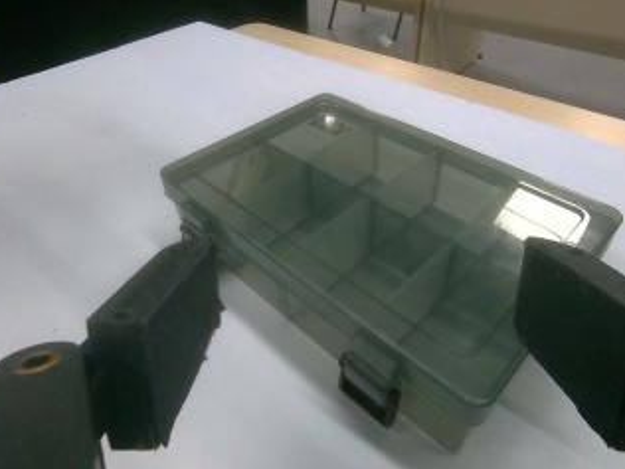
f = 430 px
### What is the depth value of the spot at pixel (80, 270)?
Maybe 252 millimeters.

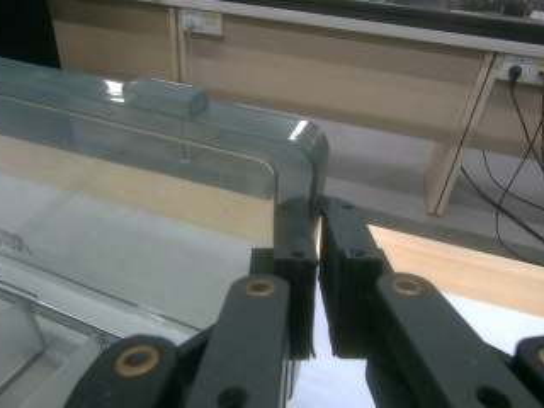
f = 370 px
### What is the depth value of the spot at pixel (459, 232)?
Maybe 1513 millimeters.

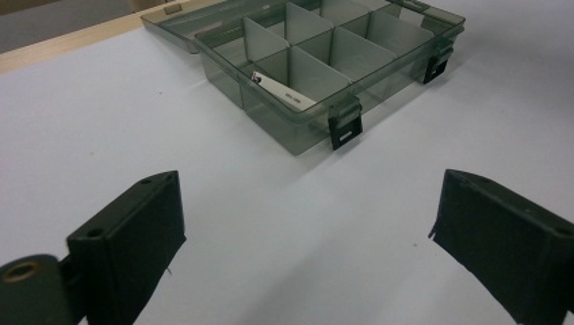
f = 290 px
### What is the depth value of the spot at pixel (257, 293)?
Maybe 151 millimeters.

